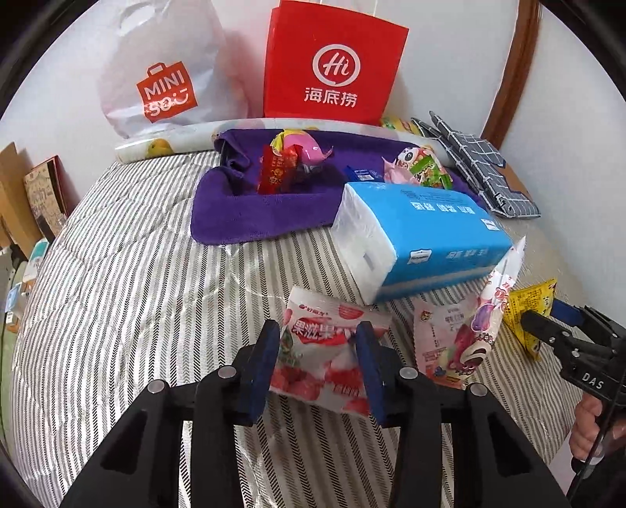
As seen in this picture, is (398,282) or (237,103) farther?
(237,103)

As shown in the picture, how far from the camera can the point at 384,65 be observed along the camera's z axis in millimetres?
308

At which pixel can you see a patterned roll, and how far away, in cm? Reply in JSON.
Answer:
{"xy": [172, 141], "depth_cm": 28.2}

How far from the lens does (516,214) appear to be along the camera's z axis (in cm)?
33.7

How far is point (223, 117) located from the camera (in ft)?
1.039

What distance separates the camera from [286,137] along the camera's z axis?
230 millimetres

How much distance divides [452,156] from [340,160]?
0.274m

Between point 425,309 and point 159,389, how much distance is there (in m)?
0.166

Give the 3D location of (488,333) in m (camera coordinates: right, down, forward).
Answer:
(0.103, 0.041, 0.115)

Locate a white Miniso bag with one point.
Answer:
[164, 78]

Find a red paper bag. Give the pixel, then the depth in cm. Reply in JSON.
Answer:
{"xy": [333, 67], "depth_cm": 30.7}

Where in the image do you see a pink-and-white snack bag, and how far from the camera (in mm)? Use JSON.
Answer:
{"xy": [462, 332], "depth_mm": 124}

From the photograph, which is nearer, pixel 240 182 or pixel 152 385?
pixel 152 385

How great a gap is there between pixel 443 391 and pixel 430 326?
0.303ft

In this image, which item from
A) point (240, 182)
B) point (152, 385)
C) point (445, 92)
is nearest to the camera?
point (152, 385)

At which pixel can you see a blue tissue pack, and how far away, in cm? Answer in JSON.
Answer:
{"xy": [423, 235], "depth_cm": 14.8}

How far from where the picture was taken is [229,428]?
5.3 centimetres

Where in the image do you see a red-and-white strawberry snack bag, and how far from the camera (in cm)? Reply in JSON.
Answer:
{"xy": [325, 360], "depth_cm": 11.3}

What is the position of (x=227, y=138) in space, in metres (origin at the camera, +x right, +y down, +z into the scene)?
(-0.121, -0.174, 0.278)

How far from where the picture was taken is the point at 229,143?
27.7 cm

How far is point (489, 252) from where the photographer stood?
0.171m

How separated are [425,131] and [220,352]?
2.017ft

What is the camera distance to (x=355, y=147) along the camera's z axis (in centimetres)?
36.8
